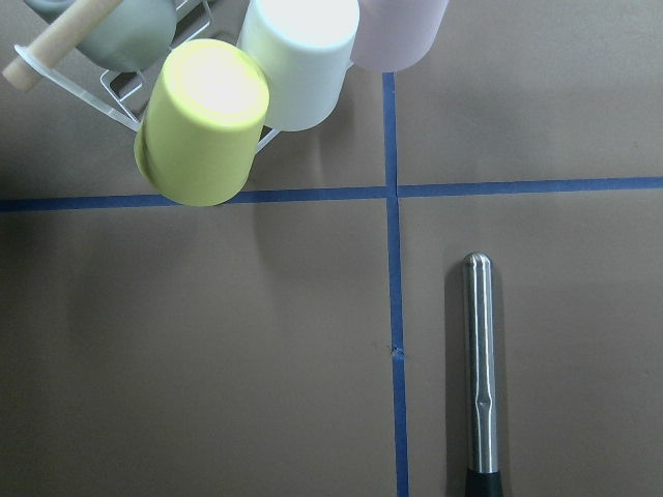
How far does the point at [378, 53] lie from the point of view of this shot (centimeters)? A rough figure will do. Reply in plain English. Along the camera's viewing axis, the point at [378, 53] is 30 centimeters out.
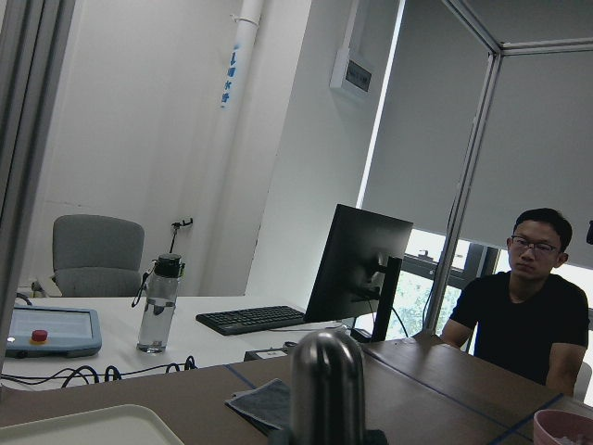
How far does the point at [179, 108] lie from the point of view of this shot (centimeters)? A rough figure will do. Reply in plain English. Along the camera's viewing axis, the point at [179, 108] is 270 centimeters out.
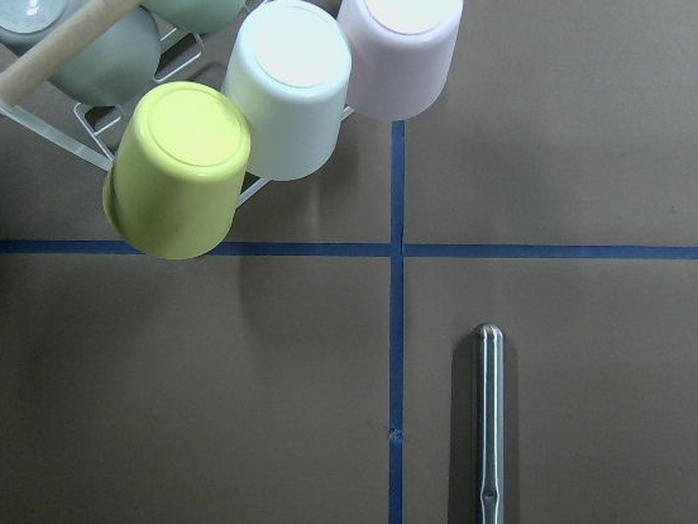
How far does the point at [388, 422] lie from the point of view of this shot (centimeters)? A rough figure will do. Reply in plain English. Along the camera's viewing axis, the point at [388, 422] is 42 centimeters out.
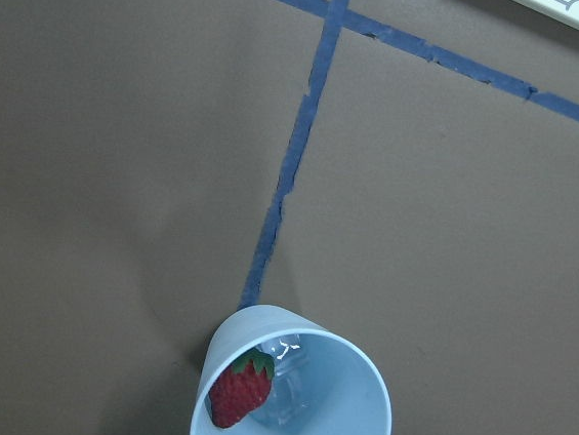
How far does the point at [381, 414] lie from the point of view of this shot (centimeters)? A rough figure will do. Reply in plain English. Along the camera's viewing axis, the point at [381, 414] is 19 centimeters out.
